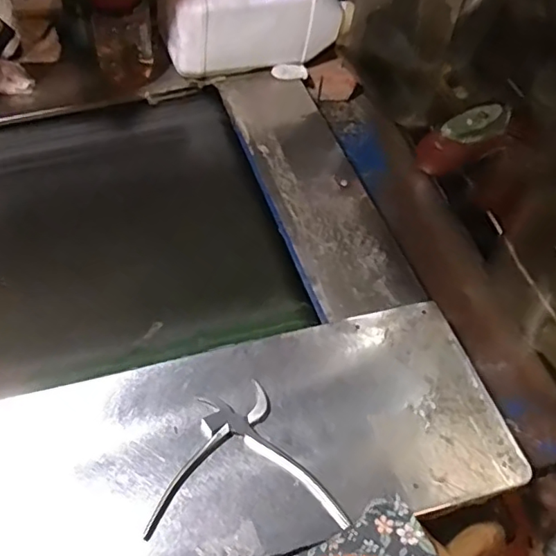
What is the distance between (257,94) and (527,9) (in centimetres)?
38.1

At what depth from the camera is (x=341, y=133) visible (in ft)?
3.036

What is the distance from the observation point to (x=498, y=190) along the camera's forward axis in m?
0.909

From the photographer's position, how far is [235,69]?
2.939 feet

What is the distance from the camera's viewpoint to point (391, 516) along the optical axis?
1.591 feet

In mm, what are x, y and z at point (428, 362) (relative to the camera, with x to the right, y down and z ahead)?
(164, 97, 609)

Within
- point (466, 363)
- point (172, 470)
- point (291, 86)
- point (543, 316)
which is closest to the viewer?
point (172, 470)

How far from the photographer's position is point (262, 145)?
0.818 m

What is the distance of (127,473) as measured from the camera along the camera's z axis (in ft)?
1.650

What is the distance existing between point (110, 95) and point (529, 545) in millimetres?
1015

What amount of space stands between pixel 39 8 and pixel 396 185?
0.645m

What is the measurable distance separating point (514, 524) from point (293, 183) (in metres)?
0.667

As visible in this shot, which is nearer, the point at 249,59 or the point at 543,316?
the point at 543,316

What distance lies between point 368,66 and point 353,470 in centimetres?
68.9

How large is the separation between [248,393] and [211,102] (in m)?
0.521

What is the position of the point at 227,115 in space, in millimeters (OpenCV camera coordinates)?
(-83, -247, 861)

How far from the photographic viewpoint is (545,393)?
680 millimetres

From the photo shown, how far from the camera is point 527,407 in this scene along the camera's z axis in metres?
0.672

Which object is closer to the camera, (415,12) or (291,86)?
(415,12)

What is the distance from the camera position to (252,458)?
0.529 m

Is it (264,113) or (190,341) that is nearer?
(190,341)

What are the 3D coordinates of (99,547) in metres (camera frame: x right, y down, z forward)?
(-0.166, 0.252, 0.453)

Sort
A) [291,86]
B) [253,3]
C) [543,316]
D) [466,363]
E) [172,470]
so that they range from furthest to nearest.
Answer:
[291,86], [253,3], [543,316], [466,363], [172,470]
